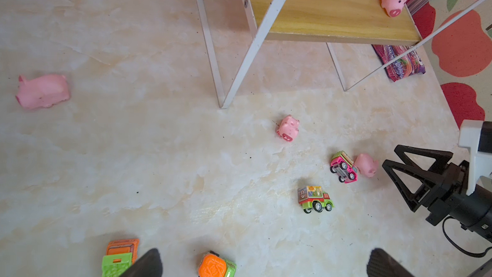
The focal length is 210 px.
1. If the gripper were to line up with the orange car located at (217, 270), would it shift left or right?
left
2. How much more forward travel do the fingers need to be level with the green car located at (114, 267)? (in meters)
roughly 0.078m
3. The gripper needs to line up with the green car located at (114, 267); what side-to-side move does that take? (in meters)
left 0.151m
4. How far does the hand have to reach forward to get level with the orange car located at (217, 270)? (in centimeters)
roughly 9.3cm
